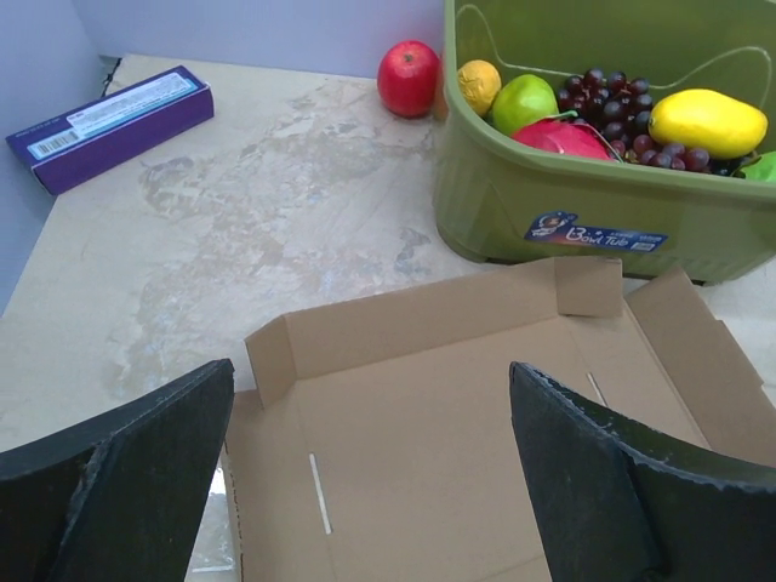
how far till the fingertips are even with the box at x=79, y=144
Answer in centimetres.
It's 31.8 centimetres.

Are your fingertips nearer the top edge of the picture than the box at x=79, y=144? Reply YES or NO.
NO.

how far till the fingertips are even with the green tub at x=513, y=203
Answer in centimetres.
It's 22.3 centimetres.

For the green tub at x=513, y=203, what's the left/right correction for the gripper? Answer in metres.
Best guess: 0.103 metres right.

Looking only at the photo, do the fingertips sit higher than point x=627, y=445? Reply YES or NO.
YES.

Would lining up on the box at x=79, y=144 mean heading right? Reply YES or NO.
NO.

